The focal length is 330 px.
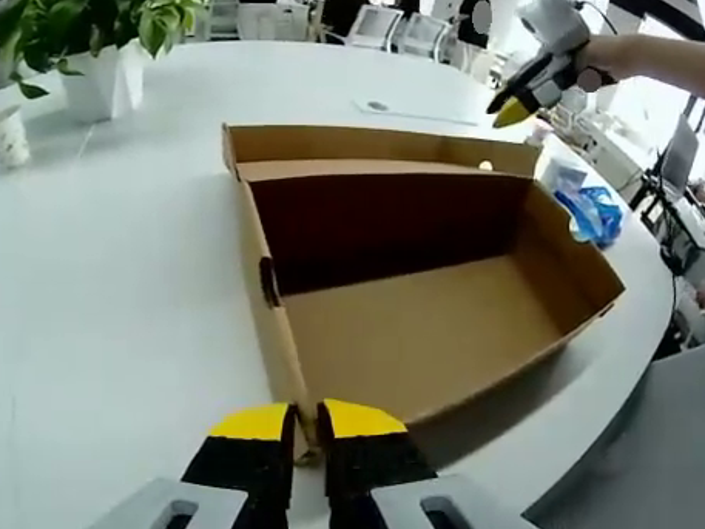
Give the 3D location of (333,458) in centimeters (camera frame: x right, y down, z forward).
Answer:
(-0.3, 5.3, 7.7)

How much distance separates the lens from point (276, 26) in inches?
90.59

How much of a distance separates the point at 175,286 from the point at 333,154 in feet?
0.744

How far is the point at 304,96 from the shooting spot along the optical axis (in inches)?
20.58

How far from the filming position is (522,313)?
0.950ft

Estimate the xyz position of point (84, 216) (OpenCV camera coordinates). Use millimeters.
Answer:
(-266, -48, 242)

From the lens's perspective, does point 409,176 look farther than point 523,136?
No

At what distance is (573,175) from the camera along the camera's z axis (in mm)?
476

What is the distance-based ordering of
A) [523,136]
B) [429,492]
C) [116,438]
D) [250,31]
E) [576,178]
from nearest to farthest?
[429,492] < [116,438] < [576,178] < [523,136] < [250,31]

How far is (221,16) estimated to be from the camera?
2.090 metres

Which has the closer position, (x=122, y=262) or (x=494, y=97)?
(x=122, y=262)

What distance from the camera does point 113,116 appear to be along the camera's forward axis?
14.52 inches

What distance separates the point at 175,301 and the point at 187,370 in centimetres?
5.8

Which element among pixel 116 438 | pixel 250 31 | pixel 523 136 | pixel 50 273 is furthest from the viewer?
pixel 250 31

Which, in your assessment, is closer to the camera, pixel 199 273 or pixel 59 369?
pixel 59 369

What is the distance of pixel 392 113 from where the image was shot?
550 millimetres

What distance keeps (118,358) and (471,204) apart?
1.026 ft

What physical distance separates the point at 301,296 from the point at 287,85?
0.486 m

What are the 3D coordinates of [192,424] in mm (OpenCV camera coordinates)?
(-95, 100, 165)

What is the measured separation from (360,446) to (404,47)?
3.468 meters

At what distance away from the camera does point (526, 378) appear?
24.5cm

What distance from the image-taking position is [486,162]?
0.360 metres

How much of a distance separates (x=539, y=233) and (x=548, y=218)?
0.068 ft
